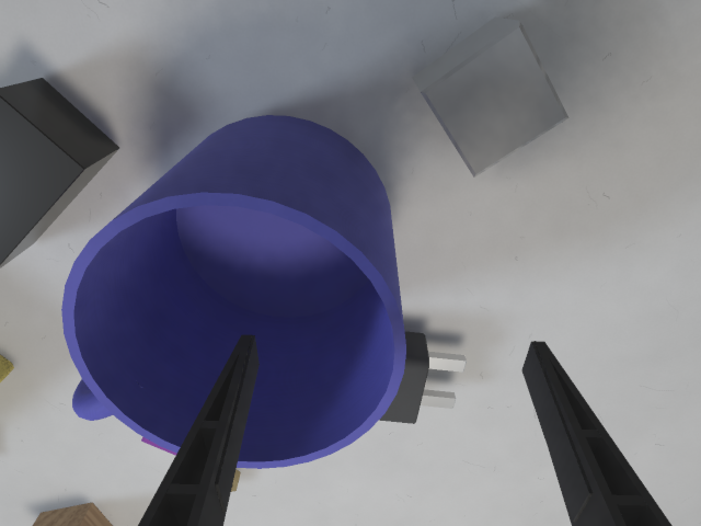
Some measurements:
What is the lateral distance, with direction, from the gripper tips to the mug at x=240, y=281, in cm?
left by 5.9cm
sideways move needed to align with the block at x=42, y=161, in cm?
left by 11.3cm
Would the gripper have to move left or right to meet the cube at x=491, y=94?
right
